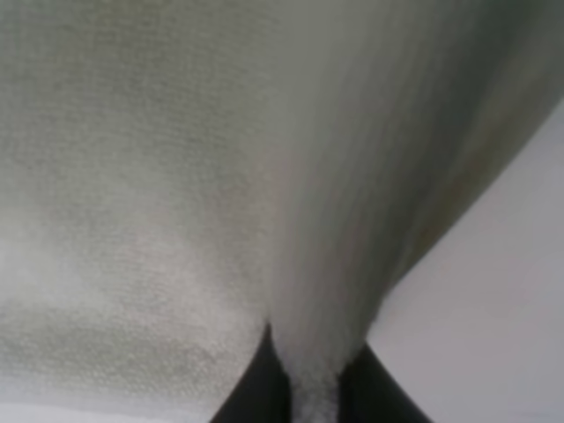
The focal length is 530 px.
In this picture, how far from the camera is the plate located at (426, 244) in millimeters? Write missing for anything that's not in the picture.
missing
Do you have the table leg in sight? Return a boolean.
False
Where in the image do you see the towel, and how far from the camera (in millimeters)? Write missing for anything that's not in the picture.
(176, 176), 97 mm
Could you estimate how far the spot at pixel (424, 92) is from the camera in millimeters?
~94 mm.
